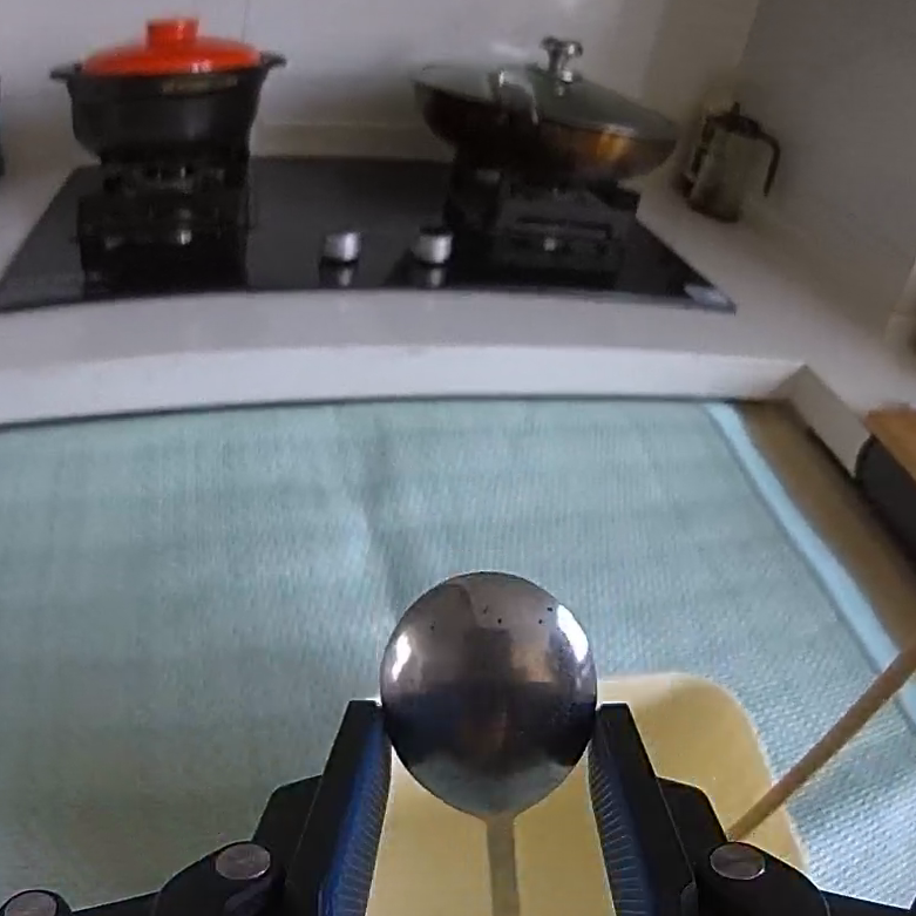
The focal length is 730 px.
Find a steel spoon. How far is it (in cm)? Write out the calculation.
Pixel: (488, 697)
Opposite edges: (380, 694), (570, 773)
Span in pixels = √((570 - 380)² + (773 - 694)²) = 206 px
Real span ≈ 3.4 cm
Distance = focal length × real span / span in pixels = 730 × 3.4 / 206 = 12.0 cm
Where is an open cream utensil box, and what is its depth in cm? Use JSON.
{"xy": [726, 750], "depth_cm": 27.4}
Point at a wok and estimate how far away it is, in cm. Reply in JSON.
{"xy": [550, 116], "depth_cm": 60.8}
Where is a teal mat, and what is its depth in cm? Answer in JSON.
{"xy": [140, 609], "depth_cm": 40.2}
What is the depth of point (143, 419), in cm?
51.4
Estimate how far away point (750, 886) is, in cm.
7.2
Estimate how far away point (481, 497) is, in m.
0.528
